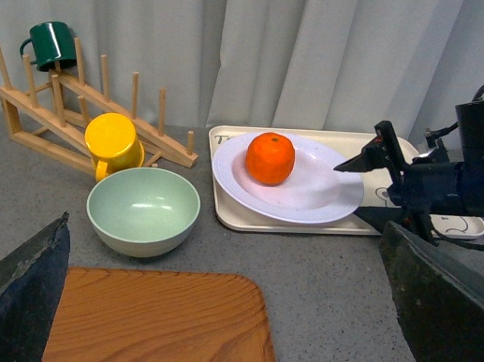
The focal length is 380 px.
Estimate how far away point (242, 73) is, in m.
0.676
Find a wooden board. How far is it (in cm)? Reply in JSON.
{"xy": [161, 328], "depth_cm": 37.5}
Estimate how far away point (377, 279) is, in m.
0.456
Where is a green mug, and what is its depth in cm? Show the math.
Position in the image: (52, 41)
Opposite edges: (44, 23), (50, 69)
Size in pixels = √((50 - 44)² + (69 - 23)²) = 46 px
Physical size ≈ 8.0 cm
Depth = focal length × physical size / size in pixels = 380 × 8.0 / 46 = 66.1 cm
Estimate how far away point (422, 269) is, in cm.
8.3
